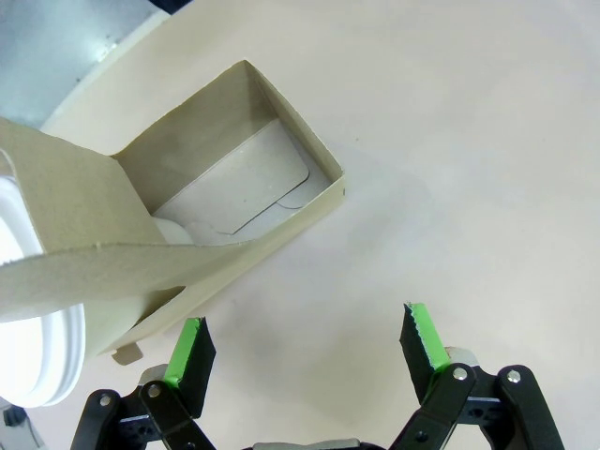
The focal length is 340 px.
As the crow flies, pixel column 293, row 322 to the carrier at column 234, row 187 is 0.110m.
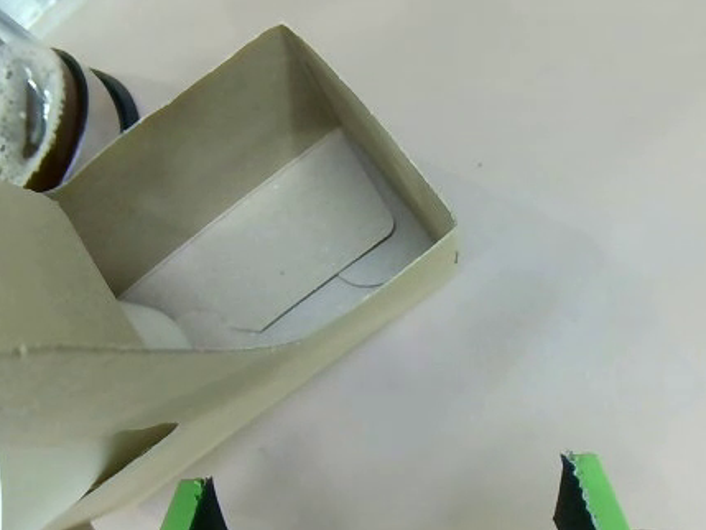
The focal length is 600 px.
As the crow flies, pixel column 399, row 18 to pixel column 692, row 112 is 0.141m.
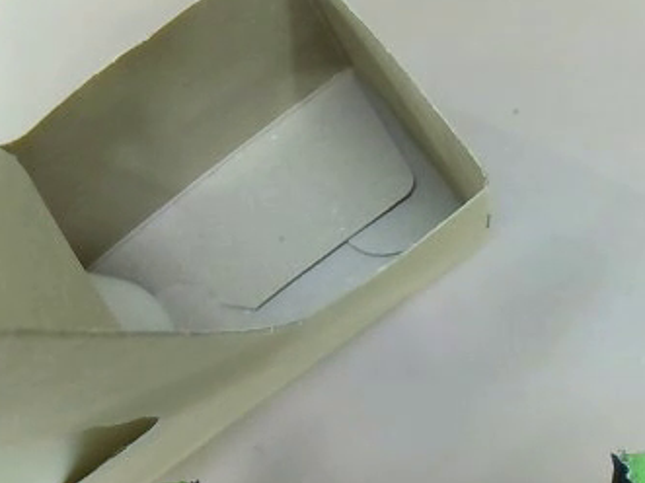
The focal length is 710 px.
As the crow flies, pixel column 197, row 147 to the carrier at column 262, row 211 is 0.034m.
